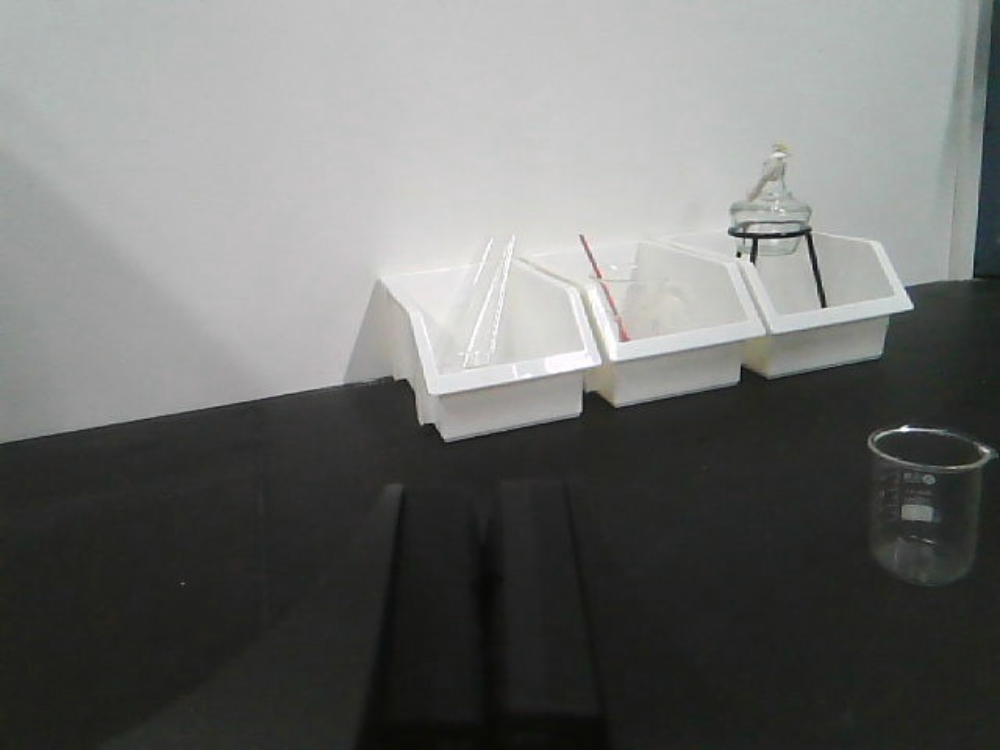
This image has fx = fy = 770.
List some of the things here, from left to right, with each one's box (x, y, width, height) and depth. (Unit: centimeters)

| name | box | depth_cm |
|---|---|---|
| white plastic bin | [381, 261, 219, 180] | 72.6 |
| white plastic bin | [527, 242, 237, 164] | 74.4 |
| clear glass beaker | [595, 264, 94, 77] | 86.1 |
| white plastic bin | [670, 231, 242, 147] | 77.1 |
| black metal tripod stand | [728, 223, 100, 85] | 77.8 |
| clear glass bottle | [730, 144, 82, 111] | 76.7 |
| clear glass beaker | [867, 425, 130, 161] | 40.3 |

